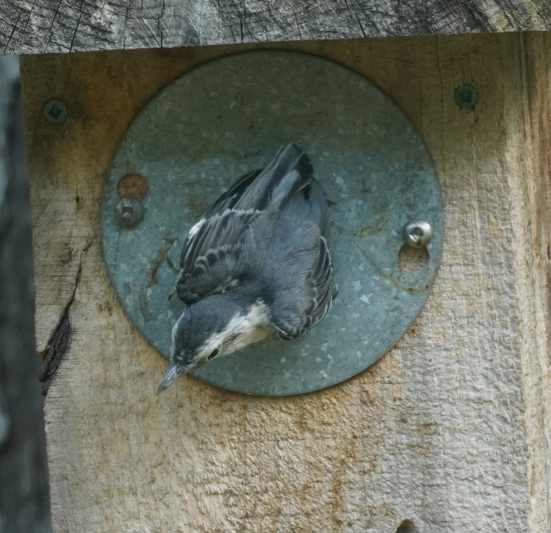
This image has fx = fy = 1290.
What distance separates the bird from the camera? A rough figure will do. Answer in a sentence.
Answer: The estimated depth of the bird from the camera is 0.50 meters.
The round metal plate is how far from the camera? A rough figure will do. Answer in a sentence.
Answer: The round metal plate sits 0.53 meters from the camera.
How much distance separates the camera from the point at (412, 115)? A rough figure will do. Answer in a sentence.
Answer: From the viewpoint of this photo, the point at (412, 115) is 0.53 meters away.
